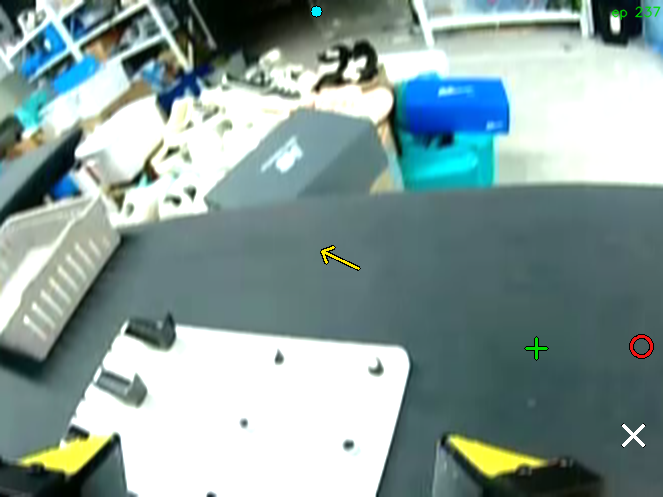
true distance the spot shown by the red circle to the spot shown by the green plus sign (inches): 3.2
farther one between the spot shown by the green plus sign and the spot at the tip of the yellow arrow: spot at the tip of the yellow arrow
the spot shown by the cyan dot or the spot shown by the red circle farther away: spot shown by the cyan dot
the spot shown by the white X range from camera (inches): 7.8
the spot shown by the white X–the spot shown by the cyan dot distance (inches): 169.5
